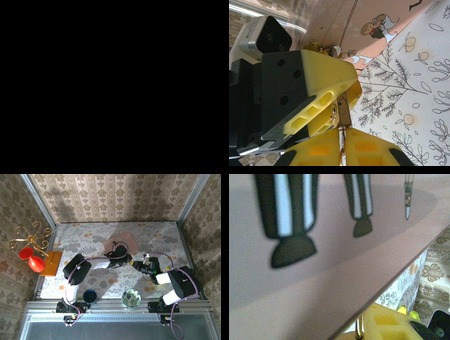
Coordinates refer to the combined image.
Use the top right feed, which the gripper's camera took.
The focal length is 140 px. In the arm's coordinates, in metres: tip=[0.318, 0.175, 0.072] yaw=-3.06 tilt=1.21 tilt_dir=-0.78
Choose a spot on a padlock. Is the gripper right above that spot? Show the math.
Padlock: at (344, 112)
Spot straight below the gripper: (342, 134)
Gap right in the picture ≈ 0.006 m
Gap up in the picture ≈ 0.015 m
Picture right, in the arm's axes = (cos(yaw), sin(yaw)) = (cos(-3.06), sin(-3.06)) = (-0.997, -0.082)
Picture up, in the arm's axes = (-sin(yaw), cos(yaw)) = (0.082, -0.997)
Move = gap right × picture right + gap up × picture up = 0.006 × (-0.997, -0.082) + 0.015 × (0.082, -0.997) = (-0.005, -0.015) m
New position = tip + move = (0.318, 0.175) + (-0.005, -0.015) = (0.313, 0.160) m
Length of the move = √((-0.005)² + (-0.015)²) = 0.016 m
Lined up (within 0.02 m)? 0.016 < 0.02, so yes
